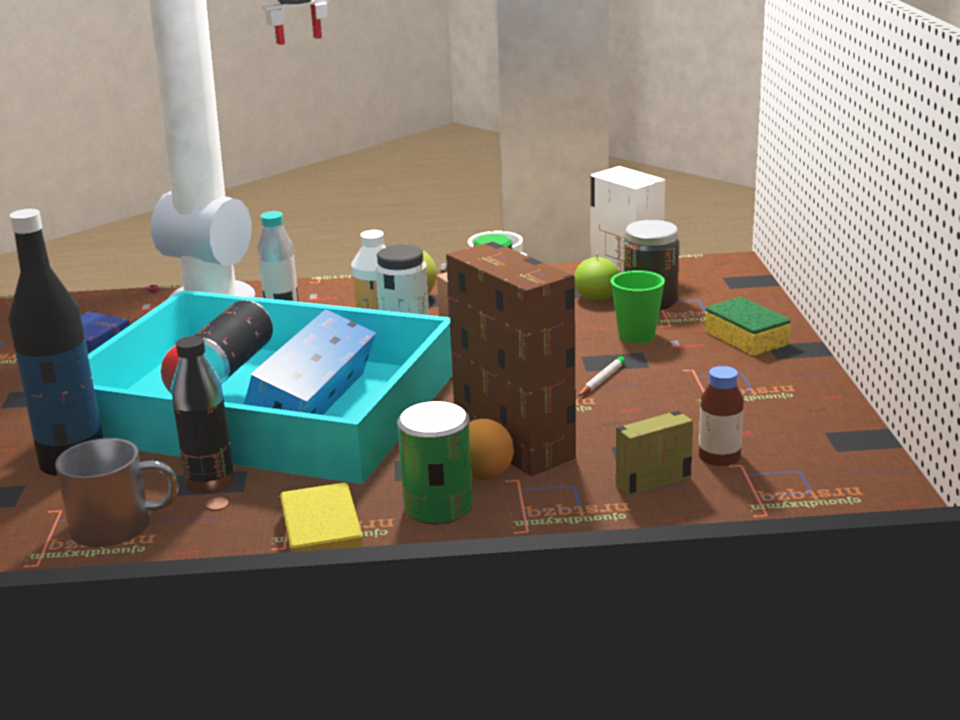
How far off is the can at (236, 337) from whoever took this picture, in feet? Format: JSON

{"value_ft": 5.1}

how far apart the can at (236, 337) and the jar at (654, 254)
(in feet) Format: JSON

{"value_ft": 2.0}

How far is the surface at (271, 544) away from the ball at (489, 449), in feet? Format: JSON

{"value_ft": 0.8}

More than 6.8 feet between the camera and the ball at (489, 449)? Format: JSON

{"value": false}

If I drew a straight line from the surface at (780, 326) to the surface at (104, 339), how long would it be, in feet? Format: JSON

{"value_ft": 3.0}

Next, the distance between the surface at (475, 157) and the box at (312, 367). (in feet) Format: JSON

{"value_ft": 12.5}

